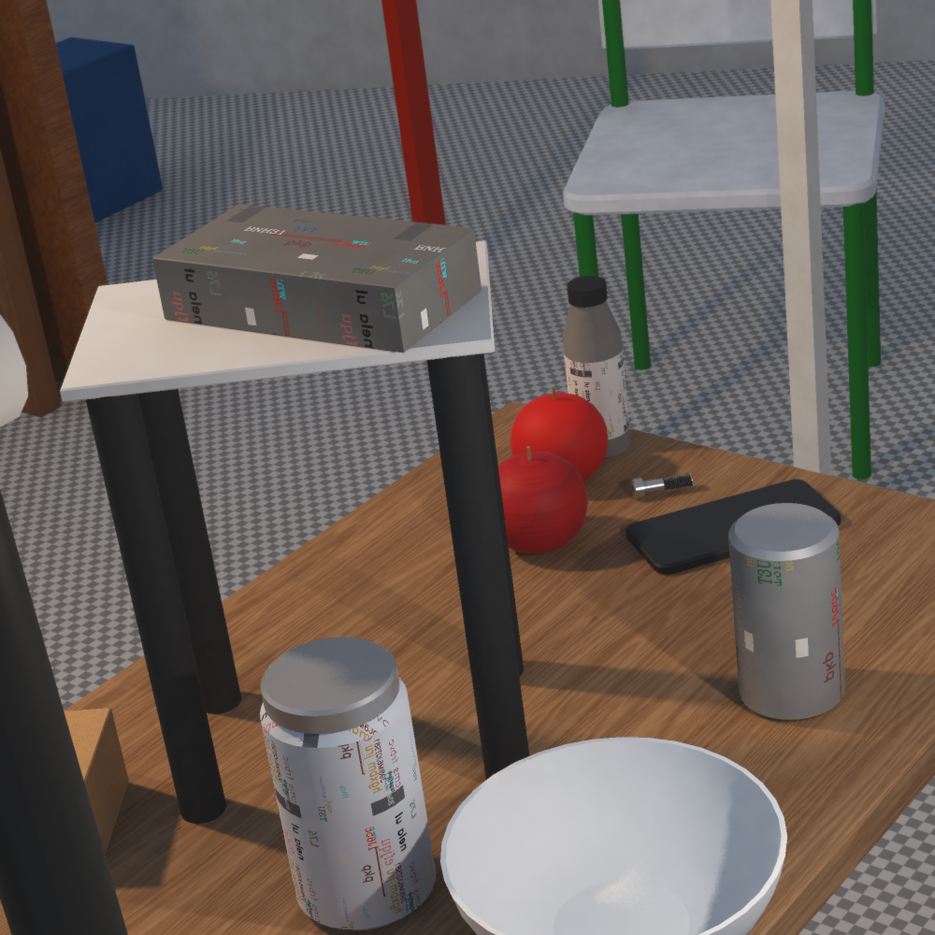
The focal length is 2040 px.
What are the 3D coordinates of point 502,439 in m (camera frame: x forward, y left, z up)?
(1.638, -0.028, 0.022)

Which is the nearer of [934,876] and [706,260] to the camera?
[934,876]

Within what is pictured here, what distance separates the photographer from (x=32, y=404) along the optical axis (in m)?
3.53

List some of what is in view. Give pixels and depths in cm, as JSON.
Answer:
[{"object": "box", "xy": [320, 276], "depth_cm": 109.4}, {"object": "jar", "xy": [347, 783], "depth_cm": 107.8}]

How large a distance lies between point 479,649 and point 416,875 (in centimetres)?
13.7

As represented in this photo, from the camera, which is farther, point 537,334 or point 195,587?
point 537,334

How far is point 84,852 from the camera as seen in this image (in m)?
0.81

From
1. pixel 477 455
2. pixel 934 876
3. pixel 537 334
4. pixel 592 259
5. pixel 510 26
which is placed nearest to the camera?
pixel 477 455

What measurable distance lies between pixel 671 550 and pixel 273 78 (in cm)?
380.6

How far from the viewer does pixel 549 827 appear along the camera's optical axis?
1.15 metres

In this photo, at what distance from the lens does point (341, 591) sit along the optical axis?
1.46 meters

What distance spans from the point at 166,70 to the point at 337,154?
745mm

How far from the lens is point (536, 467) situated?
4.731ft

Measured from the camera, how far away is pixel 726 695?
129.0 cm

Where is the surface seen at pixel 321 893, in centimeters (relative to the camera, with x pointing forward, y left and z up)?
(111.9, 8.0, -23.4)

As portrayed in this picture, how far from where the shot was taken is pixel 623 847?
1.15 metres

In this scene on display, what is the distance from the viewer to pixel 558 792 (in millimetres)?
1158

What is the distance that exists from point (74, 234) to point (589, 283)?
2.07 m
